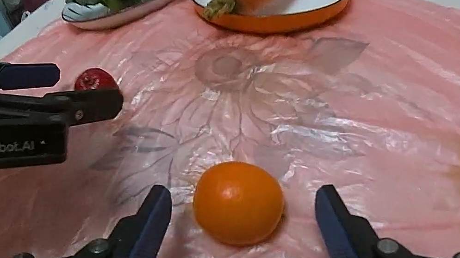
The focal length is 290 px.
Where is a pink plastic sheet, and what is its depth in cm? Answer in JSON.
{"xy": [450, 127], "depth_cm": 14.6}
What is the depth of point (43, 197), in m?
0.146
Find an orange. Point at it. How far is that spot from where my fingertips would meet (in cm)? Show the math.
Where the fingertips would meet: pixel (245, 193), depth ≈ 12.9 cm
Orange: pixel (239, 202), depth ≈ 11.5 cm
Ahead = object depth − fingertip depth = 11.5 − 12.9 = -1.4 cm
Right of the fingertips ≈ -0.3 cm
Down from the fingertips ≈ 0.0 cm
Straight-line distance = √(ahead² + right² + down²) = √((-1.4)² + (-0.3)² + 0.0²) = 1.4 cm
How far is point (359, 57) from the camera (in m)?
0.200
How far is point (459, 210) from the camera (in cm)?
11.4
